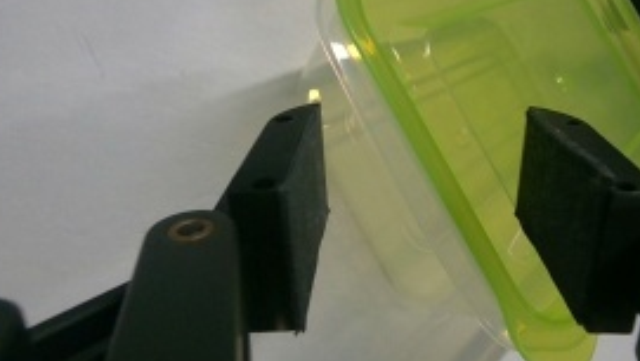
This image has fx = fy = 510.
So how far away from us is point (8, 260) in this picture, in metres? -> 0.111 metres
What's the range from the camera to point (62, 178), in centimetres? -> 12.0 centimetres
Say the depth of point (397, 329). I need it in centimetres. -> 15.0 centimetres
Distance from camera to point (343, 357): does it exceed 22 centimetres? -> no
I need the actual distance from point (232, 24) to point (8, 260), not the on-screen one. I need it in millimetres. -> 84 millimetres
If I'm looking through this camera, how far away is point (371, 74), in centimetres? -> 10.9 centimetres
